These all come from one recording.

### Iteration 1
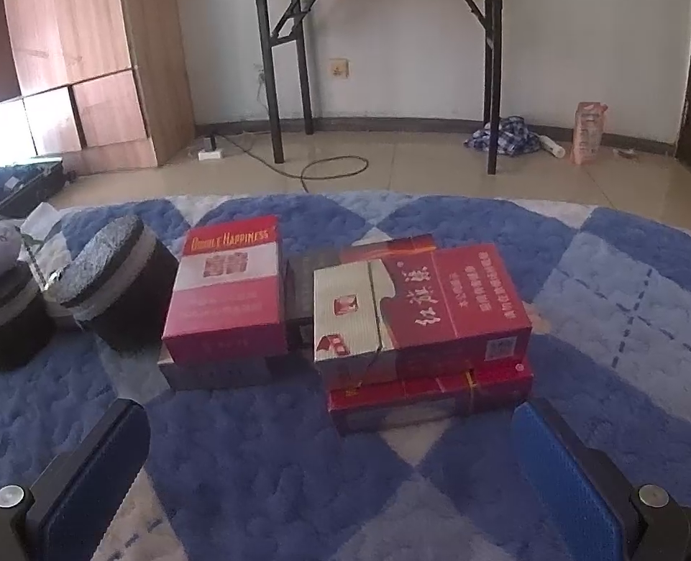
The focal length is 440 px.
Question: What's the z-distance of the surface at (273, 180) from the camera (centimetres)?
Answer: 159 cm.

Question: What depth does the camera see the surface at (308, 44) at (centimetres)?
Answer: 178 cm.

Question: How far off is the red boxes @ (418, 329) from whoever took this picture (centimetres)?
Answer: 19 cm.

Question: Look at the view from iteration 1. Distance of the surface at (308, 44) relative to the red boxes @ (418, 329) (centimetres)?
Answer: 192 cm.


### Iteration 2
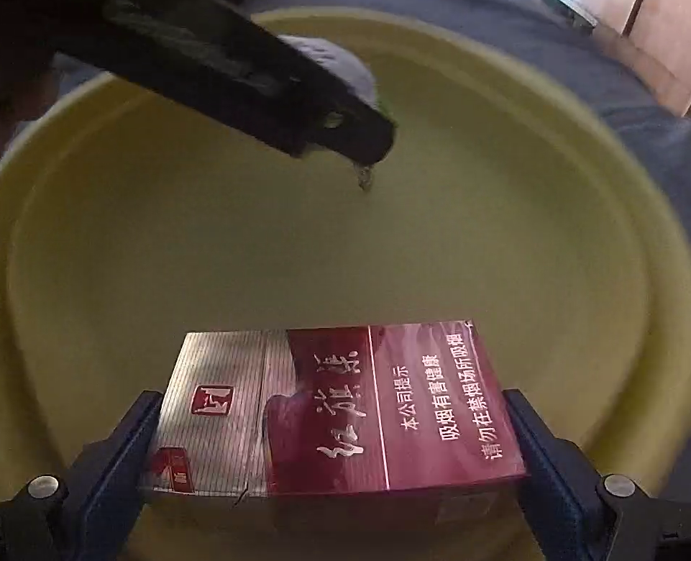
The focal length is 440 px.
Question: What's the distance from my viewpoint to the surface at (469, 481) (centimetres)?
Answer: 8 cm.

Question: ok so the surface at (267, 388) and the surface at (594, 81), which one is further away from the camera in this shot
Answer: The surface at (594, 81).

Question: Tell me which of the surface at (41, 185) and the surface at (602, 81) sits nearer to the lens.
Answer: The surface at (41, 185).

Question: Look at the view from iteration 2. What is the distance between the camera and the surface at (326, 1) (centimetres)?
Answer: 35 cm.

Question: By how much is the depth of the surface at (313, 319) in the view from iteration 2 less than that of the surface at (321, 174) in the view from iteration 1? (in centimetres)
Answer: 145 cm.

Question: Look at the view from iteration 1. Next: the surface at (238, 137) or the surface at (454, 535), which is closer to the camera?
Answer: The surface at (454, 535).

